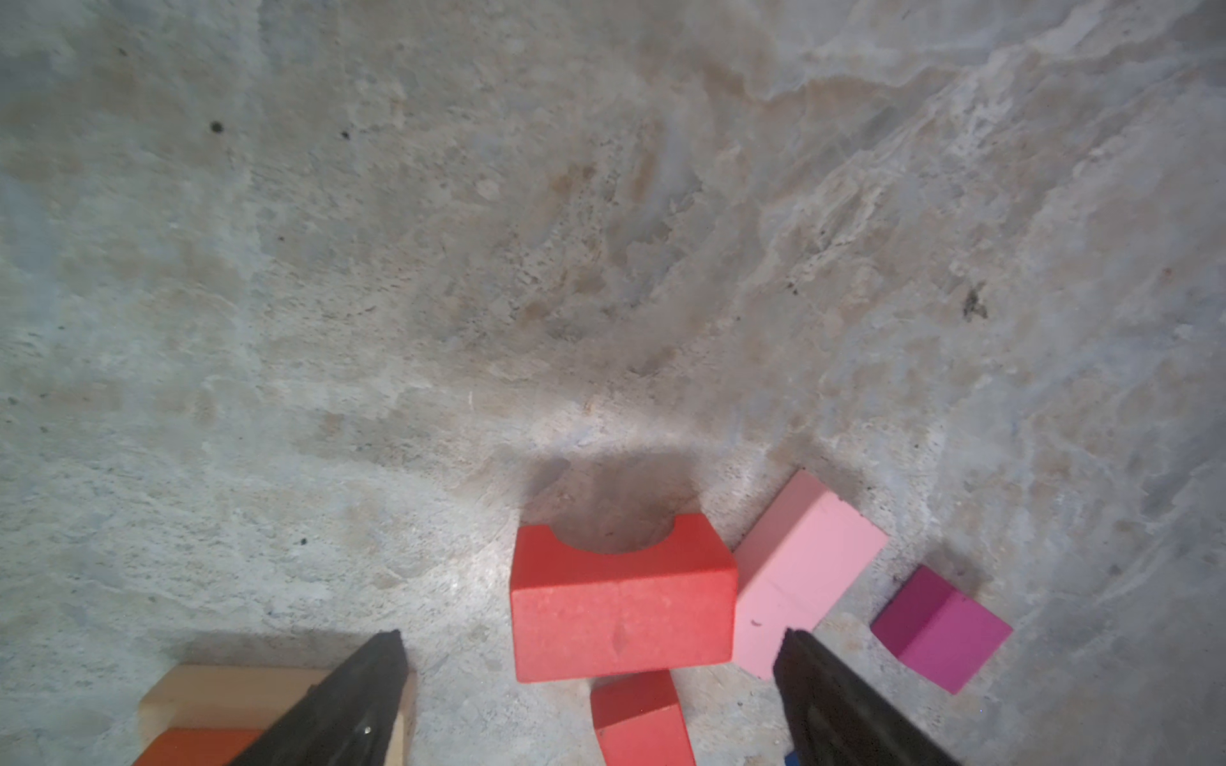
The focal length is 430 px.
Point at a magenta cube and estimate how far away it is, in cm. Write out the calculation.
Location: (934, 629)
Endpoints: (909, 667), (967, 597)
Apparent size = √((967 - 909)² + (667 - 597)²) = 91 px
True size ≈ 2.9 cm
Depth = focal length · true size / apparent size = 430 · 2.9 / 91 = 13.7 cm
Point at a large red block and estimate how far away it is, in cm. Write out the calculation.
Location: (628, 613)
Endpoints: (511, 605), (735, 588)
Apparent size = √((735 - 511)² + (605 - 588)²) = 225 px
True size ≈ 6.1 cm
Depth = focal length · true size / apparent size = 430 · 6.1 / 225 = 11.7 cm
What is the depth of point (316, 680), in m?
0.139
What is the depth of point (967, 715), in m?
0.175
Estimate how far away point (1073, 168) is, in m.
0.126
